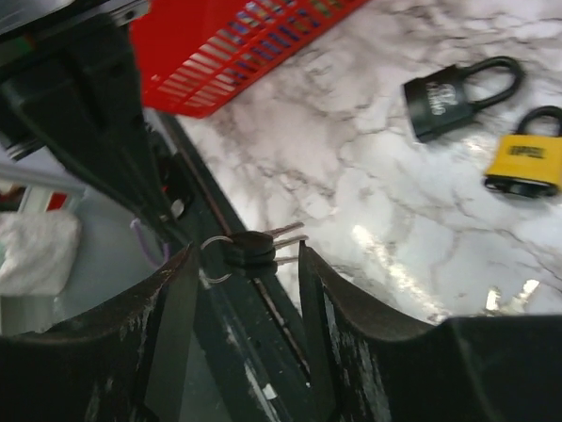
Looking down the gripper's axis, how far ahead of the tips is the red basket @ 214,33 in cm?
32.8
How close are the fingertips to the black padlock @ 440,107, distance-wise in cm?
24.4
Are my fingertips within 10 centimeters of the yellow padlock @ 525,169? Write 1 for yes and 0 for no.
0
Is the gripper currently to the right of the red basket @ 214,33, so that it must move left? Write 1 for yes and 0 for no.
1
